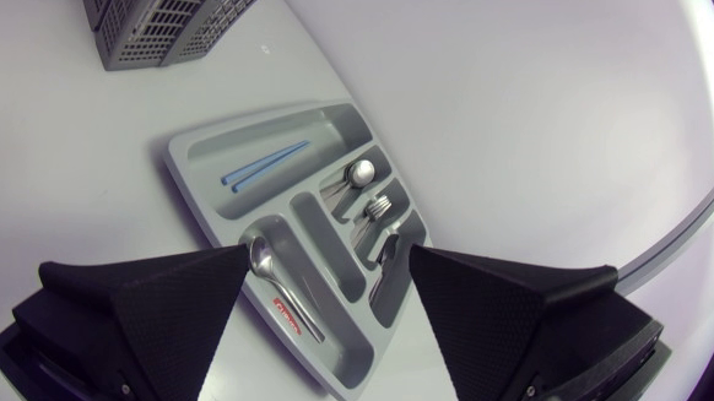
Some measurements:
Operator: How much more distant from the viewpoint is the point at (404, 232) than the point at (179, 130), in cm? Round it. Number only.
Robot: 29
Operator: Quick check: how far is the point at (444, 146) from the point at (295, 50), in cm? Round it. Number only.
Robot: 42
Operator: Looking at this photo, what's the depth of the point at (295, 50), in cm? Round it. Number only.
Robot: 51
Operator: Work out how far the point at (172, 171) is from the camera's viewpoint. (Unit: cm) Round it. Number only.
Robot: 17
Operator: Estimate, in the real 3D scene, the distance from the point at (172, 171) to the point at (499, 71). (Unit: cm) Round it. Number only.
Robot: 67
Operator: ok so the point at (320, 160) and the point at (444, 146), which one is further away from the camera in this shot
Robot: point at (444, 146)
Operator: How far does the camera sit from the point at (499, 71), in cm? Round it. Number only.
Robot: 55
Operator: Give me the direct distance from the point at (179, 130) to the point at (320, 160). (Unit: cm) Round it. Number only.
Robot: 22
